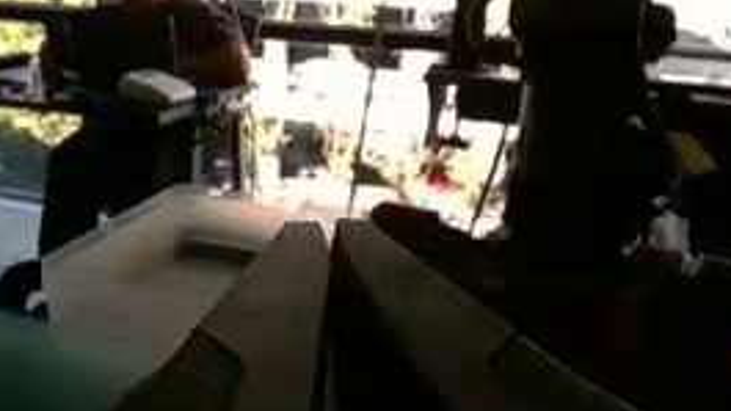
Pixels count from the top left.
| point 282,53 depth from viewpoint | 3.21 meters. |
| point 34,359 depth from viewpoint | 0.48 meters. |
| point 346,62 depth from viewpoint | 3.18 meters. |
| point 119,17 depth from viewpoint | 2.37 meters. |
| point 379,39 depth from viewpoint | 3.09 meters. |
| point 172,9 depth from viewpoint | 2.40 meters. |
